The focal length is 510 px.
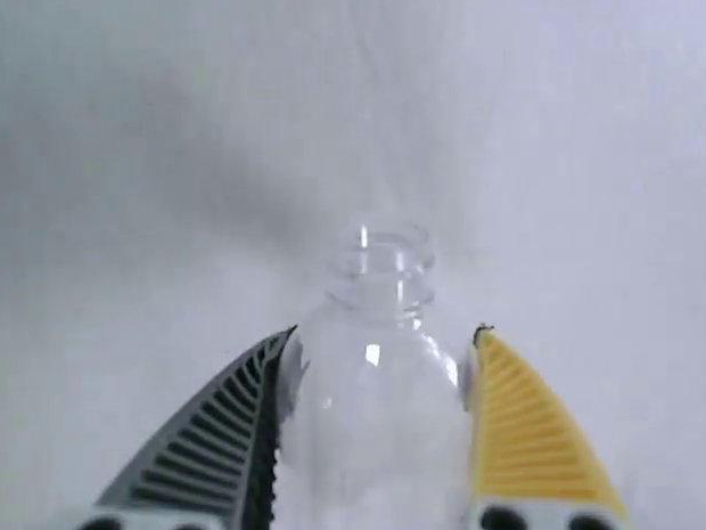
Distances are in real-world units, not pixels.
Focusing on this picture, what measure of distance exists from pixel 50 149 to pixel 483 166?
123 mm

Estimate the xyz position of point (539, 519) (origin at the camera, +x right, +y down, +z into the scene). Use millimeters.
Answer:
(27, 36, 74)

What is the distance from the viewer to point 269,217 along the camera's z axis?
14.8 cm

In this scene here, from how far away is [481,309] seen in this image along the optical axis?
16.6 centimetres

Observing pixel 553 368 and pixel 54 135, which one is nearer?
pixel 54 135

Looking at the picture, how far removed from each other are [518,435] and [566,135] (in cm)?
11.3

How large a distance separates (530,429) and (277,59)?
115 millimetres

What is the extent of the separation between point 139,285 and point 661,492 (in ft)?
0.644

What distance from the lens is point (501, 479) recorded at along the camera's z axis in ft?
0.275

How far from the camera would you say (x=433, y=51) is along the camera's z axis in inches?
6.15

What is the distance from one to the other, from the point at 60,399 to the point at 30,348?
0.016 meters

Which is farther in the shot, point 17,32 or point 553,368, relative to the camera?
point 553,368

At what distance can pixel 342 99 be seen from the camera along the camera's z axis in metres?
0.151

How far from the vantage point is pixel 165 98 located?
0.139 metres

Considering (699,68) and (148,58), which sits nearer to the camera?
(148,58)

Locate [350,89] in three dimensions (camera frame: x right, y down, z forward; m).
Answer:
(-0.001, -0.051, 0.151)

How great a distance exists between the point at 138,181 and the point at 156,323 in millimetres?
39

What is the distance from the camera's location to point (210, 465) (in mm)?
87

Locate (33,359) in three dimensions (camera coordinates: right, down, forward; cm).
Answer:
(-8.4, 2.5, 13.6)

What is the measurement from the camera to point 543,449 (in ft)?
0.296

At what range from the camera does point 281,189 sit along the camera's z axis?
0.148 m
